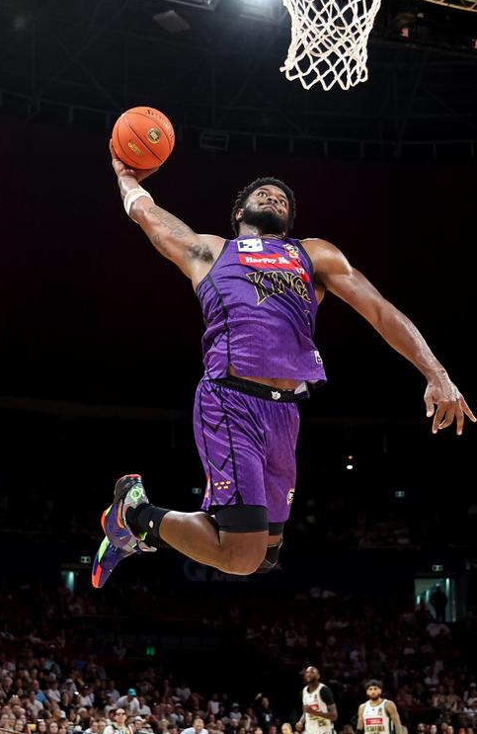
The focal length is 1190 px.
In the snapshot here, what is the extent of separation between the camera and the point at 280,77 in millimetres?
27186

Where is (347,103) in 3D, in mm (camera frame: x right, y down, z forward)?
(2600, -6312, 28319)

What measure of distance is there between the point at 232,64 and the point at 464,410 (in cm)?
2233

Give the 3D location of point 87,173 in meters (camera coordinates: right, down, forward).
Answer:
(-3.32, -4.25, 26.08)

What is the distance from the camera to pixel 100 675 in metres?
23.5

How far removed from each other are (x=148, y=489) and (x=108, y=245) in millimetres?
7896

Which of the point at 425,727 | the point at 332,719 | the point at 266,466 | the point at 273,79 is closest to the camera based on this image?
the point at 266,466

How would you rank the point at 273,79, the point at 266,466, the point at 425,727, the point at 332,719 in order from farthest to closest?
the point at 273,79
the point at 425,727
the point at 332,719
the point at 266,466

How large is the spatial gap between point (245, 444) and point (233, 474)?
0.15 m

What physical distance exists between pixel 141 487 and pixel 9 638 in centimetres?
1794

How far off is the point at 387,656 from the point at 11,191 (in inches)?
561

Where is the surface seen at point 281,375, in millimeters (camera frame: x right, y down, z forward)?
(202, 41, 5545)

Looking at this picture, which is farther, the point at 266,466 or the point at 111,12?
the point at 111,12

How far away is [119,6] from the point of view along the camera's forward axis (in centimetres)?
2338

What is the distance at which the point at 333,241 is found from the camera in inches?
1104

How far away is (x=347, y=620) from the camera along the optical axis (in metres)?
30.6

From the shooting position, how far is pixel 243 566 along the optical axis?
17.9 ft

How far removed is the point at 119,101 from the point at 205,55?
7.05ft

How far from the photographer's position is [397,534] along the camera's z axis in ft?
108

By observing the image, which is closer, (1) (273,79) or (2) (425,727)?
(2) (425,727)

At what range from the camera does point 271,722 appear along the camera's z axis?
22081mm

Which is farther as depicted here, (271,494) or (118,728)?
(118,728)

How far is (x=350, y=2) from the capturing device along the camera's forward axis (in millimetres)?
11594
